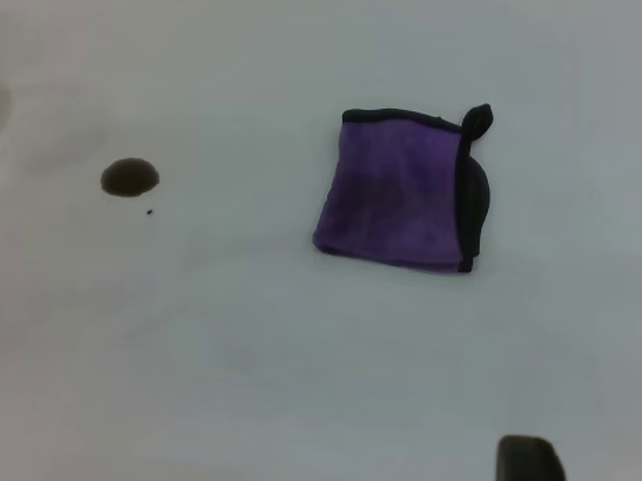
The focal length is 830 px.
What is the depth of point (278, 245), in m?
0.564
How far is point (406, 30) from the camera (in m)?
0.671
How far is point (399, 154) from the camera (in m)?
0.595
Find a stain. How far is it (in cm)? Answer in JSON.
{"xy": [129, 176], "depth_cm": 59.6}
